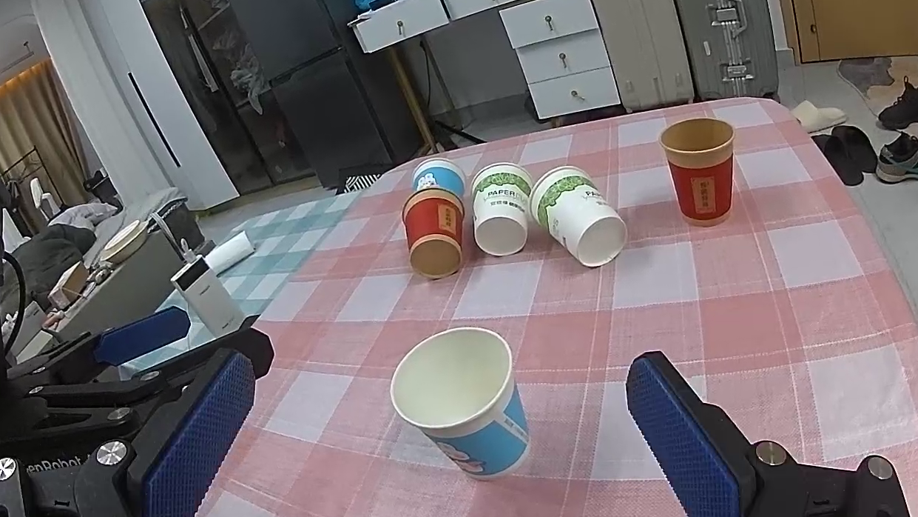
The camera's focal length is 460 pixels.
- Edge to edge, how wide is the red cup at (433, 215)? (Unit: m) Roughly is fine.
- Around 0.06 m across.
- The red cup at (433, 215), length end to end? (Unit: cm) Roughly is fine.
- Maybe 10 cm.
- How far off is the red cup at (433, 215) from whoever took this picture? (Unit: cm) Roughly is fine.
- Depth: 48 cm.
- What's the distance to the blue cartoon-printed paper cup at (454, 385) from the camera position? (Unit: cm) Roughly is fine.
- It's roughly 29 cm from the lens.
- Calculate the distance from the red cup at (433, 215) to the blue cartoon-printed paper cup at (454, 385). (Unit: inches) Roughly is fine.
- Around 9 in, point to point.
